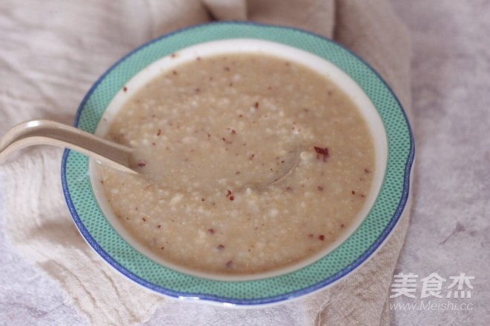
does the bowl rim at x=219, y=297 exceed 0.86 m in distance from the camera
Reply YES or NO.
NO
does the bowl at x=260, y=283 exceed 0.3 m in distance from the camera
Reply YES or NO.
YES
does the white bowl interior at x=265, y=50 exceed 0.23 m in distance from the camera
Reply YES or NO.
YES
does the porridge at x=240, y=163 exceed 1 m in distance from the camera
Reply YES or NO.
NO
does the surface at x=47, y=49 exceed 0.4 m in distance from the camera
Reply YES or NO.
YES
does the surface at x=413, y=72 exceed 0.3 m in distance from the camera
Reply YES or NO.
YES
